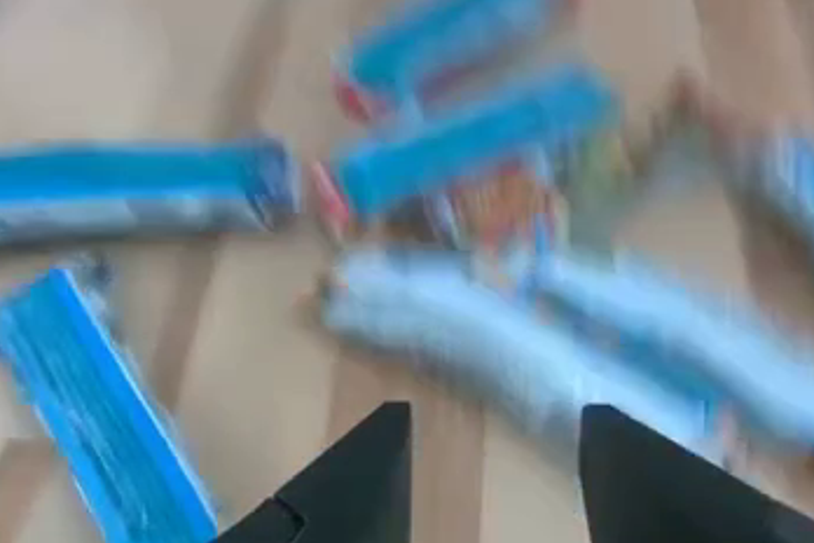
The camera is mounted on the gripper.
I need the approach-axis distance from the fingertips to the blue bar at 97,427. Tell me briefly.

Around 7.4 cm to go.

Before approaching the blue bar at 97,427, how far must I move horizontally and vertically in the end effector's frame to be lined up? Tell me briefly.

You'd move 9.5 cm to the left and 4.2 cm down.

